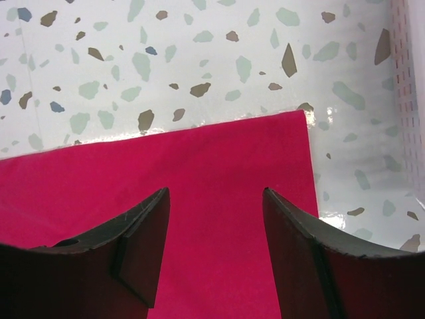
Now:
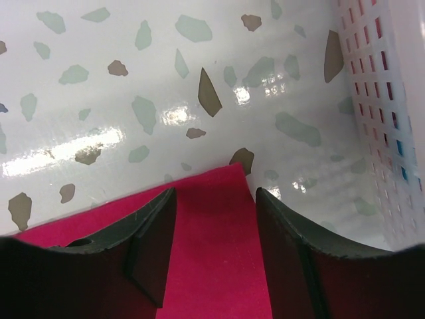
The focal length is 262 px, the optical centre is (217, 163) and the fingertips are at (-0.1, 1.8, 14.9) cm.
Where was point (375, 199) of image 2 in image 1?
[401, 160]
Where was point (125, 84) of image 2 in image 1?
[235, 47]
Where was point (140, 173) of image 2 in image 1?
[231, 108]
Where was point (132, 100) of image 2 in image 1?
[237, 58]
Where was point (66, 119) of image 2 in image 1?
[191, 64]
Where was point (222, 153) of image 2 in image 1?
[291, 104]
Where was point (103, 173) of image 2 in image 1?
[205, 105]
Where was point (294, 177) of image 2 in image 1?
[340, 130]
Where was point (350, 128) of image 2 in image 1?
[389, 101]
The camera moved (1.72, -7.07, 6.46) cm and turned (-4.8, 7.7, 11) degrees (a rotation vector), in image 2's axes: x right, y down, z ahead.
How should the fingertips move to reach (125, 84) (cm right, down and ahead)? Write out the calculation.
Match in image 1: (235, 47)
Lens distortion: small
With the camera's turn undone = (235, 47) rotated by (4.8, -7.7, -11) degrees = (174, 21)
Disparity in y = 21 - 84 = -63 px
Pixels from centre = 21 - 163 = -142 px
Depth = (focal length × move down - pixels from centre × move ahead) / disparity = (262 × (-7.07) - (-142) × 6.46) / (-63) = (-1852.34 - (-917.32)) / (-63) = -935.02 / (-63) = 14.8 cm
Right of the camera = (x - centre x) × depth / focal length = (125 - 217) × 14.8 / 262 = -5.2 cm
Down from the camera = (y - centre y) × depth / focal length = (84 - 163) × 14.8 / 262 = -4.5 cm
From the fingertips = (right, down, depth) - fingertips = (-5.2, -4.5, 14.8) - (-0.1, 1.8, 14.9) = (-5.1, -6.3, -0.1) cm
Is that point where the fingertips would close? no
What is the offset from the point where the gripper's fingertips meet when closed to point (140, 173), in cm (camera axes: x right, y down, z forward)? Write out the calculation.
Match in image 1: (231, 108)
Lens distortion: small
With the camera's turn undone = (231, 108) rotated by (4.8, -7.7, -11) degrees = (183, 86)
Disparity in y = 86 - 173 = -87 px
Pixels from centre = 86 - 163 = -77 px
Depth = (focal length × move down - pixels from centre × move ahead) / disparity = (262 × (-7.07) - (-77) × 6.46) / (-87) = (-1852.34 - (-497.42)) / (-87) = -1354.92 / (-87) = 15.6 cm
Right of the camera = (x - centre x) × depth / focal length = (140 - 217) × 15.6 / 262 = -4.6 cm
Down from the camera = (y - centre y) × depth / focal length = (173 - 163) × 15.6 / 262 = 0.6 cm
From the fingertips = (right, down, depth) - fingertips = (-4.6, 0.6, 15.6) - (-0.1, 1.8, 14.9) = (-4.5, -1.2, 0.7) cm
Is that point where the fingertips would close? maybe
